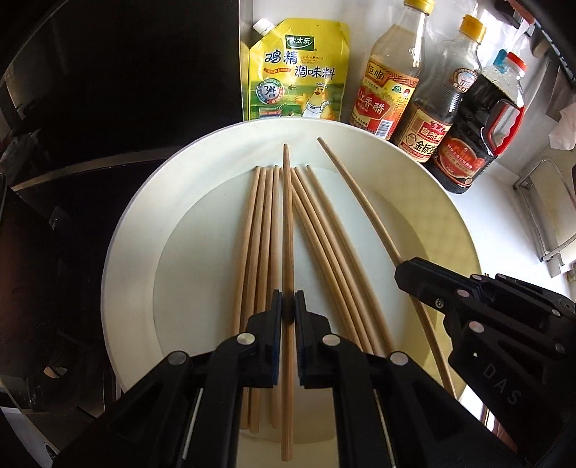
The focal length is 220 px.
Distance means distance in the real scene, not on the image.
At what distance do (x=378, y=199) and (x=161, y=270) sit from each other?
225 mm

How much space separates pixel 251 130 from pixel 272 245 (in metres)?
0.105

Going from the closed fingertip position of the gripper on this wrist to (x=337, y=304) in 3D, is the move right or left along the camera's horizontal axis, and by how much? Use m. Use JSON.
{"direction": "right", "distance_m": 0.040}

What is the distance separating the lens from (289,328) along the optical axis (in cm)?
11.9

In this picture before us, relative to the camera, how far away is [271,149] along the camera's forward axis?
0.206m

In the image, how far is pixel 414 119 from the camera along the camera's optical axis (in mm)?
221

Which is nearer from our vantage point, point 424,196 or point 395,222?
point 424,196

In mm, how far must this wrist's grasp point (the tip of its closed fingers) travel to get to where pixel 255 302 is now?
43

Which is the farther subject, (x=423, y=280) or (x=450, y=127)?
(x=450, y=127)

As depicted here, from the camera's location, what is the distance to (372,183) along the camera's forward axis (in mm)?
221

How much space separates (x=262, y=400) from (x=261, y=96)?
0.323m

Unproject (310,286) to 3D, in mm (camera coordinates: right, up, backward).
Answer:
(18, -37, -176)

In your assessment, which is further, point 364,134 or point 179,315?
point 364,134

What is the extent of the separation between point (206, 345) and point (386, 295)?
0.156m

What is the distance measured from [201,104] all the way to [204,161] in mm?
89

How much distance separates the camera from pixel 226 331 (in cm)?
15.4

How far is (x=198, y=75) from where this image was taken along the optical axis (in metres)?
0.168

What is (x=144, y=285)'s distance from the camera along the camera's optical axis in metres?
0.149

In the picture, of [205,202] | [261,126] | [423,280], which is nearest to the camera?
[423,280]

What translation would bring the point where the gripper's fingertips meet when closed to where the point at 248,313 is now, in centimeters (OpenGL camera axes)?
(-2.9, -1.9, -2.7)

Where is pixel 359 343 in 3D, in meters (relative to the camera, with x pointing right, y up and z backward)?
(0.056, -0.080, -0.153)

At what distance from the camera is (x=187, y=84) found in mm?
176

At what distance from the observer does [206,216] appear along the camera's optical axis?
19.5 centimetres

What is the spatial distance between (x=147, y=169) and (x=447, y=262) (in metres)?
0.373

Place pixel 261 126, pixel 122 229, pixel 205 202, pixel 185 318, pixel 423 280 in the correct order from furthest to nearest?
pixel 205 202 → pixel 261 126 → pixel 185 318 → pixel 122 229 → pixel 423 280

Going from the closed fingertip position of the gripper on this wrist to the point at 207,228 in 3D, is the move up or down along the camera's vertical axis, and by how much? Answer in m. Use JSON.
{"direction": "up", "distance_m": 0.046}

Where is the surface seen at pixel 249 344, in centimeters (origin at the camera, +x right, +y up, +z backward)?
(-1.4, -3.8, -7.5)
